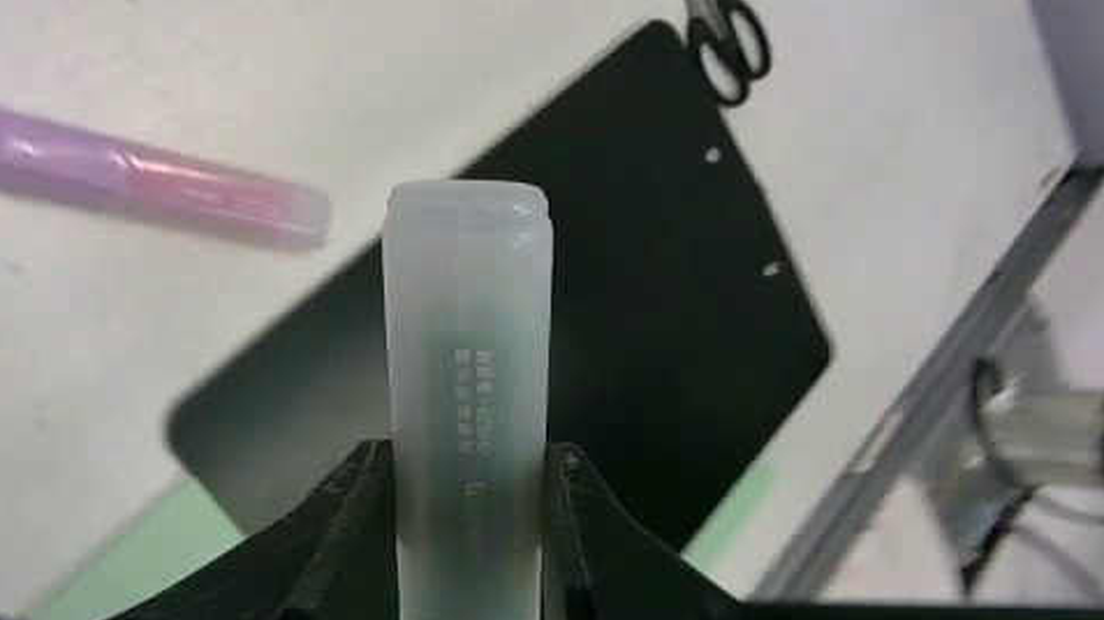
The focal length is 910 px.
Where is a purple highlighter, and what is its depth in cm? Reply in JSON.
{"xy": [24, 153], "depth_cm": 27.8}
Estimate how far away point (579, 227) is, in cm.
41.2
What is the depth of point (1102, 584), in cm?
73.9
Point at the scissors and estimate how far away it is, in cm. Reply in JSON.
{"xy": [723, 31], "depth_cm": 47.3}
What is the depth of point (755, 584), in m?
0.49
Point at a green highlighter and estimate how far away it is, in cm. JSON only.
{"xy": [466, 244], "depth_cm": 12.1}
